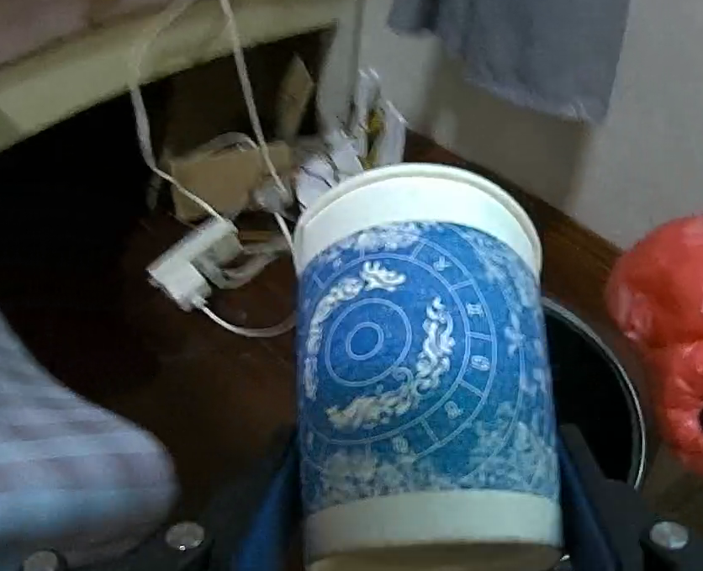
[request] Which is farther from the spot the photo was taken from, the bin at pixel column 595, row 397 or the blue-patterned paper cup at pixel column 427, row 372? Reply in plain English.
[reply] The bin is the more distant one.
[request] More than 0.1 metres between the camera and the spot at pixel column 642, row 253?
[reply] yes
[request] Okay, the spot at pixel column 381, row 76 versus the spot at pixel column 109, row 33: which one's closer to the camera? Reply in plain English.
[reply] the spot at pixel column 109, row 33
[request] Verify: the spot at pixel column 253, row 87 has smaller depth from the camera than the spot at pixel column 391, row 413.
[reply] no
